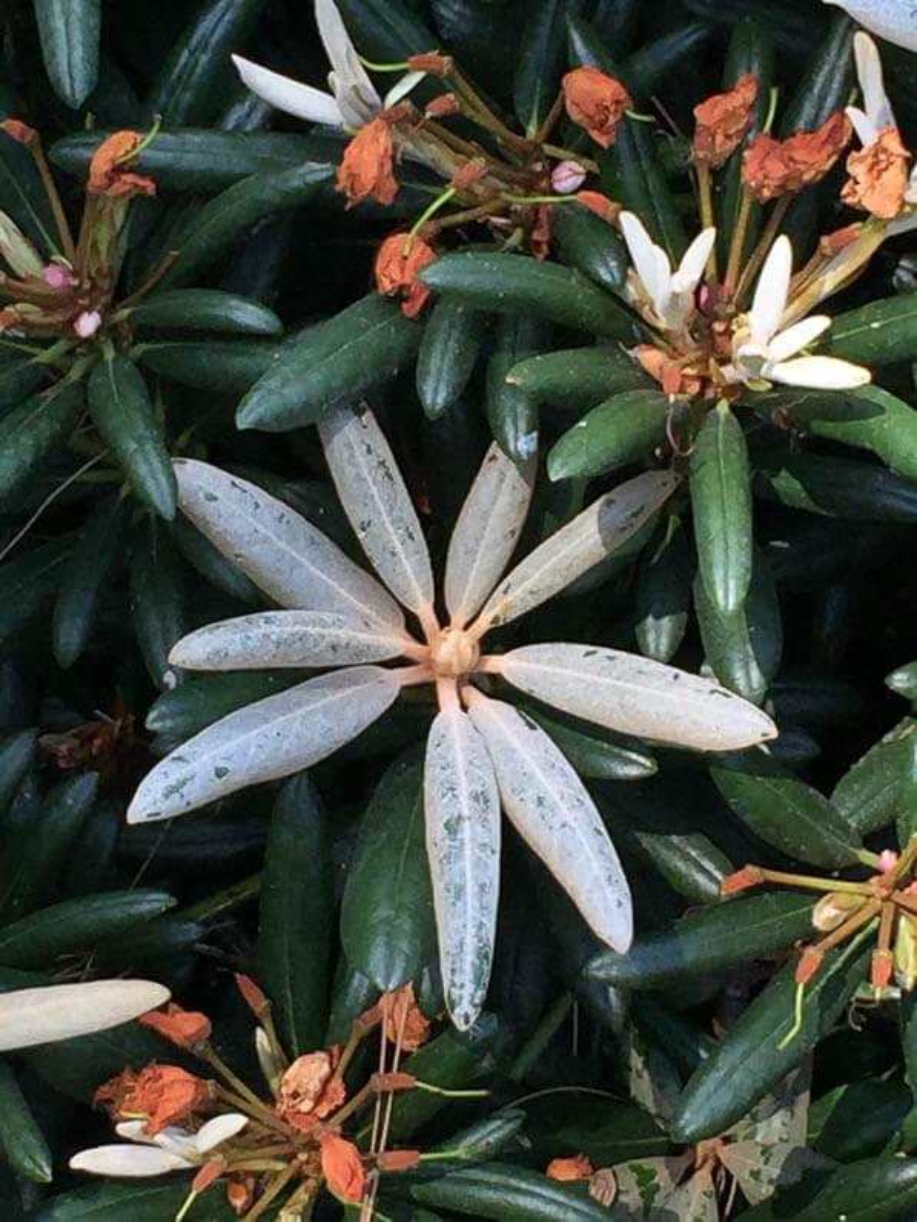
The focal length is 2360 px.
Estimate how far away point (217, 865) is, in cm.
77.8
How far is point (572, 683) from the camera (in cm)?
67.6
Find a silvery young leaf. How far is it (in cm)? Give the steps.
Pixel: (461, 858)
Edges: (455, 708), (467, 1027)
Span in pixels = √((467 - 455)² + (1027 - 708)²) = 319 px
Actual span ≈ 8.9 cm
Distance = focal length × actual span / span in pixels = 2360 × 8.9 / 319 = 65.8 cm
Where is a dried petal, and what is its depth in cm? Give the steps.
Pixel: (724, 123)
Edges: (699, 163), (751, 74)
Span in pixels = √((751 - 699)² + (163 - 74)²) = 103 px
Actual span ≈ 2.8 cm
Distance = focal length × actual span / span in pixels = 2360 × 2.8 / 103 = 64.2 cm
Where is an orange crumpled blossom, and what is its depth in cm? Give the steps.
Pixel: (152, 1095)
Edges: (92, 1098), (209, 1093)
Span in pixels = √((209 - 92)² + (1098 - 1093)²) = 117 px
Actual span ≈ 3.3 cm
Distance = focal length × actual span / span in pixels = 2360 × 3.3 / 117 = 66.6 cm
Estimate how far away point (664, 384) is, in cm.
64.1
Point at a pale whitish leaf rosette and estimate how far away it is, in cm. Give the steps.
Pixel: (446, 660)
Edges: (178, 490), (630, 904)
Span in pixels = √((630 - 178)² + (904 - 490)²) = 613 px
Actual span ≈ 17.5 cm
Distance = focal length × actual span / span in pixels = 2360 × 17.5 / 613 = 67.4 cm
